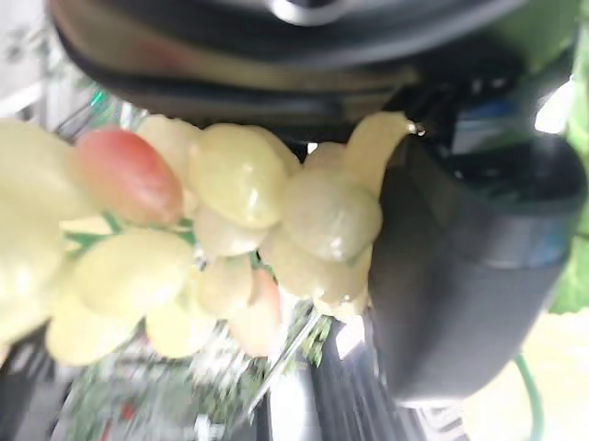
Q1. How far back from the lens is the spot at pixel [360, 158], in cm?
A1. 6.3

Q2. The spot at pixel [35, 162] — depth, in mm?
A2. 65

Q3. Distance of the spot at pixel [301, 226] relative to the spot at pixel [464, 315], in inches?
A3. 1.5

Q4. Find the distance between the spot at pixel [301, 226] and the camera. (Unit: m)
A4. 0.063

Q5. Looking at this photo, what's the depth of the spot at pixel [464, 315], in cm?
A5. 5.5

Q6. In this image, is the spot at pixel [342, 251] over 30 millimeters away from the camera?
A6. Yep

